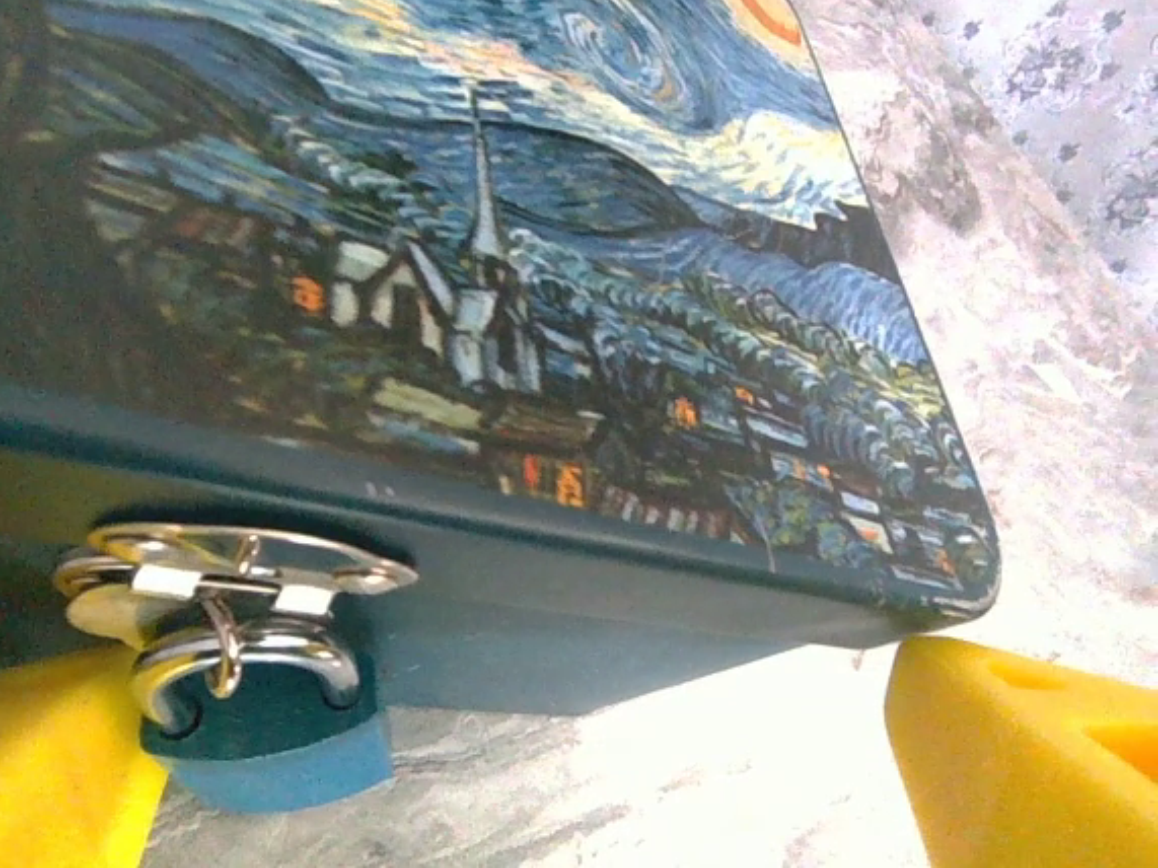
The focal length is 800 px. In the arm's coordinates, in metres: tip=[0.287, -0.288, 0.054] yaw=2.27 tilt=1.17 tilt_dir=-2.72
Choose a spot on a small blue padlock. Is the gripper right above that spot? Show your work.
Small blue padlock: at (291, 737)
Going straight down, the gripper lands at: (530, 681)
Gap right in the image ≈ -0.026 m
Gap up in the image ≈ -0.009 m
Image right, in the arm's axes = (cos(yaw), sin(yaw)) = (cos(2.27), sin(2.27)) = (-0.644, 0.765)
Image up, in the arm's axes = (-sin(yaw), cos(yaw)) = (-0.765, -0.644)
Move = gap right × image right + gap up × image up = -0.026 × (-0.644, 0.765) + (-0.009) × (-0.765, -0.644) = (0.024, -0.014) m
Target = tip + move = (0.287, -0.288) + (0.024, -0.014) = (0.311, -0.302) m
Distance to move = √(0.024² + (-0.014)²) = 0.028 m
Lined up (within 0.02 m)? 0.028 ≥ 0.02, so no
